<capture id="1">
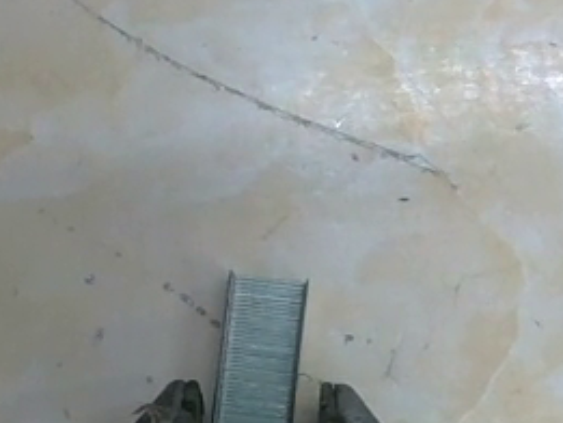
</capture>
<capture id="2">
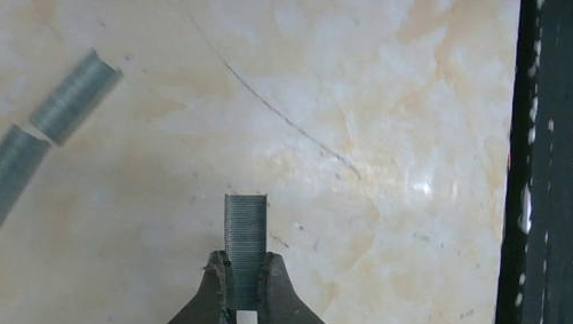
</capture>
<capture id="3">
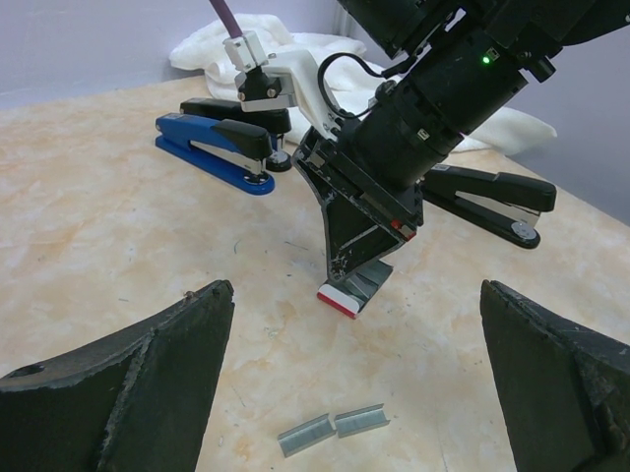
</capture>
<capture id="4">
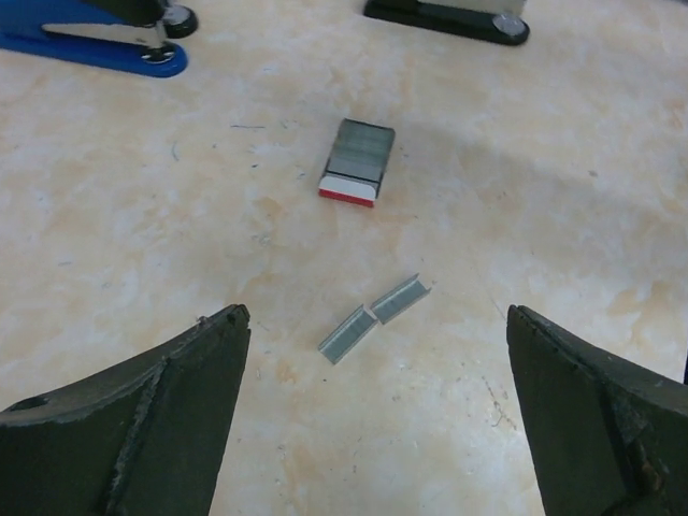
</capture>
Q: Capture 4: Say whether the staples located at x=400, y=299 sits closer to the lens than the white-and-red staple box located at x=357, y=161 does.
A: yes
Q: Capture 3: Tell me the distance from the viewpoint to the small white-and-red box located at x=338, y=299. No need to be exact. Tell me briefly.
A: The camera is 360 millimetres from the small white-and-red box located at x=338, y=299.
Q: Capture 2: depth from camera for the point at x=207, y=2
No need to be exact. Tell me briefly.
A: Approximately 203 millimetres.
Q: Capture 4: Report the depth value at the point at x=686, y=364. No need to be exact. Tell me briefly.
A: 263 millimetres.
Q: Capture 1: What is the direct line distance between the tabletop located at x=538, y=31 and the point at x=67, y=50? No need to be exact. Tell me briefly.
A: That's roughly 80 millimetres.
